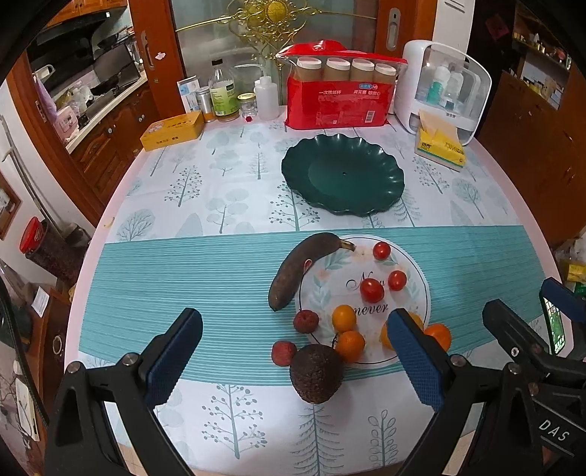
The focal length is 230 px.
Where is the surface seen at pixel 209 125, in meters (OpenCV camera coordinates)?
(-0.250, -0.340, 0.604)

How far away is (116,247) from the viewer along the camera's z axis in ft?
1.189

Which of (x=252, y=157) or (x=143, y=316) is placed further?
(x=252, y=157)

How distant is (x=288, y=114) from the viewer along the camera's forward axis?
1.733 ft

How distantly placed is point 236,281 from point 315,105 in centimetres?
43.2

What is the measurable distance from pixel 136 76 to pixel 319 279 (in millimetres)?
2315

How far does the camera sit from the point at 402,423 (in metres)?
0.199

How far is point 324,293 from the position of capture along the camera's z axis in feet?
1.019

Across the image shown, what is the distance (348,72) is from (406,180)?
0.284 metres

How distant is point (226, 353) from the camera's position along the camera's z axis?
0.264m

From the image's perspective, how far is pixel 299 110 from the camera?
19.60 inches

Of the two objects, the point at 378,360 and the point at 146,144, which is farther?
the point at 146,144

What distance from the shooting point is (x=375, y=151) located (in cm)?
46.3

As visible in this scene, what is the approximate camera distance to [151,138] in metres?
0.528

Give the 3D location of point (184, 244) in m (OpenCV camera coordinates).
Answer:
(-0.182, 0.010, 0.361)

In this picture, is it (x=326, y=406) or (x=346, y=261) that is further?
(x=346, y=261)

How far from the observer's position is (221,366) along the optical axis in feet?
0.831

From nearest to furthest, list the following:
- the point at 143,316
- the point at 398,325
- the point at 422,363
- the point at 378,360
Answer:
the point at 422,363 → the point at 398,325 → the point at 378,360 → the point at 143,316

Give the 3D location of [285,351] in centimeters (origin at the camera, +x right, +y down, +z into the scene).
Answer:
(-0.8, 12.9, 24.2)

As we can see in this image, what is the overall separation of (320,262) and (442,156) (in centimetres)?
43.0

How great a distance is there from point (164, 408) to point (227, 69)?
746mm

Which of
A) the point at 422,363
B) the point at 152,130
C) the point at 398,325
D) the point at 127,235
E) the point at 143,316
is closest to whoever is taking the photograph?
the point at 422,363

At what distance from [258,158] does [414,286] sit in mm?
399
